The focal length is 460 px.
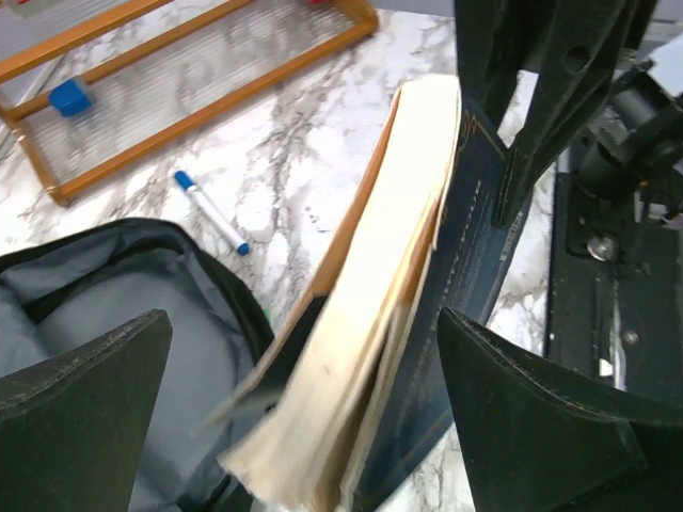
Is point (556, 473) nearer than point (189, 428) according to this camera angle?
Yes

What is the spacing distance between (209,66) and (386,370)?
634 millimetres

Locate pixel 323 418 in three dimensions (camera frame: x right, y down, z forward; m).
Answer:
(-0.006, 0.050, 0.141)

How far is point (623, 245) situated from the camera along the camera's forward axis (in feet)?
1.657

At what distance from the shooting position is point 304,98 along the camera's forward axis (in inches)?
24.65

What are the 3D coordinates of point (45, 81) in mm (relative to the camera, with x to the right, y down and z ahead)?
(-433, -255, 655)

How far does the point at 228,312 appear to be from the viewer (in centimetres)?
39.3

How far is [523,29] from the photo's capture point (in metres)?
0.207

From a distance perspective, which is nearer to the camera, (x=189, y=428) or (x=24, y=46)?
(x=189, y=428)

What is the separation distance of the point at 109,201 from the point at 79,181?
4.0 centimetres

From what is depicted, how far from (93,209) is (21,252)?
0.448 feet

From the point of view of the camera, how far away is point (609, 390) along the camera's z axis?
0.085 metres

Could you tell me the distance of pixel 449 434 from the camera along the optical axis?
42.8 cm

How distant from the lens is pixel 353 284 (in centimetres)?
13.9

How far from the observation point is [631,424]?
59 mm

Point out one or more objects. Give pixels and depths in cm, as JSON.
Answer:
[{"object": "blue-capped marker", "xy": [209, 211], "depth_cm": 53.3}]

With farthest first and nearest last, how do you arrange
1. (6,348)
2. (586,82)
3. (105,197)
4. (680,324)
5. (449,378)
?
(105,197)
(680,324)
(6,348)
(586,82)
(449,378)

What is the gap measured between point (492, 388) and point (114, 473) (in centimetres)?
9.0
